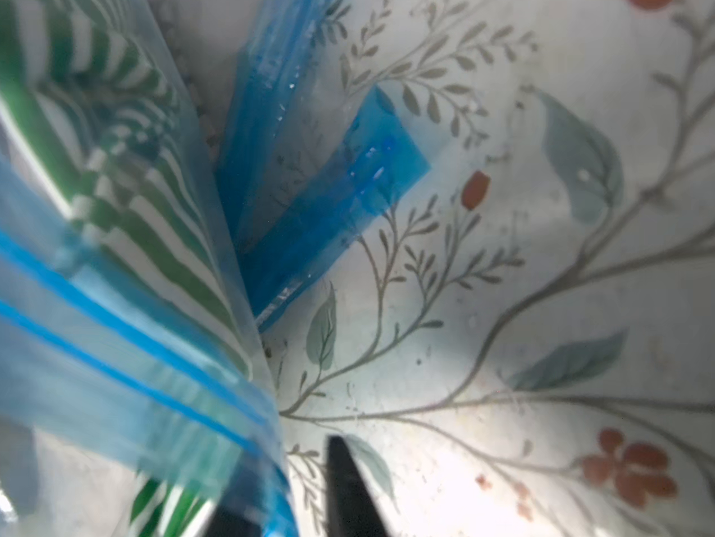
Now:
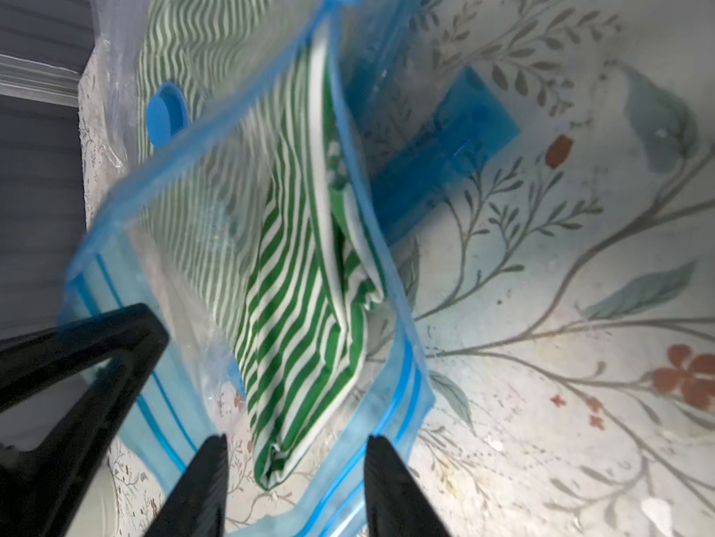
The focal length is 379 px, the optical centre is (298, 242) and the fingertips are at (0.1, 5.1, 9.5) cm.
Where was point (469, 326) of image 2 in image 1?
[389, 387]
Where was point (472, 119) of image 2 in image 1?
[384, 148]
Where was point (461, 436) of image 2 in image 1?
[385, 513]
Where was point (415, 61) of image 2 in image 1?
[323, 78]
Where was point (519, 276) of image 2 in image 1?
[438, 333]
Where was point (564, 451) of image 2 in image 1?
out of view
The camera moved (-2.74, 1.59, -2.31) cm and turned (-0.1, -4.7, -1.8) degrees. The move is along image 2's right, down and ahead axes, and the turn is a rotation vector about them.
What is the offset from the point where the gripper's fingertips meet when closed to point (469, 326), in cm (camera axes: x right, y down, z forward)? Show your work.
Match in image 1: (389, 387)
Lens distortion: small
Without the rotation = (389, 387) rotated by (0.1, 4.7, 1.8) degrees = (418, 393)
Disparity in y = 393 - 326 = 67 px
Pixels from centre = 393 - 242 = 151 px
Depth = (focal length * move down - pixels from centre * move ahead) / disparity = (379 * 1.59 - 151 * (-2.31)) / 67 = (602.61 - (-348.81)) / 67 = 951.42 / 67 = 14.2 cm
Right of the camera ~ 6.4 cm
Down from the camera ~ 2.9 cm
From the fingertips = (right, down, depth) - fingertips = (6.4, 2.9, 14.2) - (0.1, 5.1, 9.5) = (6.3, -2.2, 4.7) cm
If I closed now, would that point be between the fingertips? no
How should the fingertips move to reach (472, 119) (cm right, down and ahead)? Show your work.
Match in image 1: (384, 148)
Lens distortion: small
Without the rotation = (384, 148) rotated by (0.1, 4.7, 1.8) degrees = (420, 148)
Disparity in x = 420 - 472 = -52 px
Pixels from centre = 420 - 298 = 122 px
Depth = (focal length * move right - pixels from centre * move ahead) / disparity = (379 * (-2.74) - 122 * (-2.31)) / (-52) = (-1038.46 - (-281.82)) / (-52) = -756.64 / (-52) = 14.6 cm
Right of the camera ~ 6.7 cm
Down from the camera ~ -4.4 cm
From the fingertips = (right, down, depth) - fingertips = (6.7, -4.4, 14.6) - (0.1, 5.1, 9.5) = (6.6, -9.5, 5.1) cm
If I closed now, would that point be between the fingertips? no
